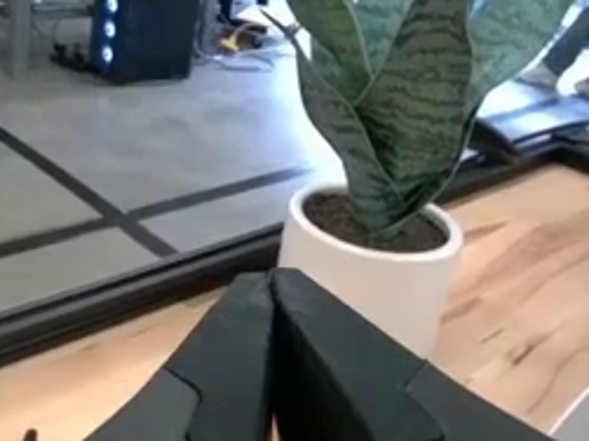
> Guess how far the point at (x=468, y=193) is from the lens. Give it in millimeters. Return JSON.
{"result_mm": 685}
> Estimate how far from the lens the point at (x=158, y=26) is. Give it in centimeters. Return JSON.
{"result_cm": 330.3}
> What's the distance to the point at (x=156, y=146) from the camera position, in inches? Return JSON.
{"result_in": 108.6}
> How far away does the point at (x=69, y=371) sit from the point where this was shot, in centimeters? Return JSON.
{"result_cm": 37.1}
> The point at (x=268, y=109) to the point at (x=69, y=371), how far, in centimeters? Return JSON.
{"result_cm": 304.5}
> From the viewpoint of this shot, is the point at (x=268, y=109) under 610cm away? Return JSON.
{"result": true}
